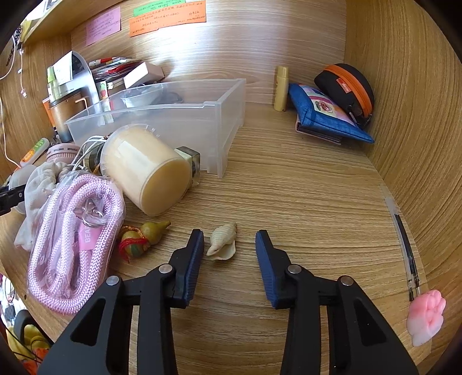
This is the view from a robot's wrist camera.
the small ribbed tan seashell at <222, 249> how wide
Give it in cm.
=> 1.8 cm
